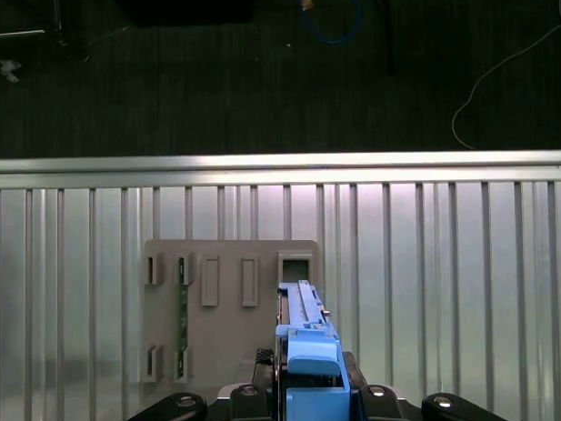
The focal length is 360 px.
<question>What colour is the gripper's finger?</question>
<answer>The gripper's finger is light blue.</answer>
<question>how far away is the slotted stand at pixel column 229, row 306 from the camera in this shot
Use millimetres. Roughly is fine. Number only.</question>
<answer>420</answer>
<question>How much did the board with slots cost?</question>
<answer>I can't tell from the photo.</answer>
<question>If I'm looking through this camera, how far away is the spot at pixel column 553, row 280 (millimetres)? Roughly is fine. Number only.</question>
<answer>428</answer>
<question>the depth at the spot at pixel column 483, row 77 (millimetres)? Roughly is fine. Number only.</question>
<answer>1258</answer>
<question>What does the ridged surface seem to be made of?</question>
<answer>It seems to be made of shiny metal, perhaps aluminium.</answer>
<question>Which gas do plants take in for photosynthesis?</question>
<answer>Carbon dioxide.</answer>
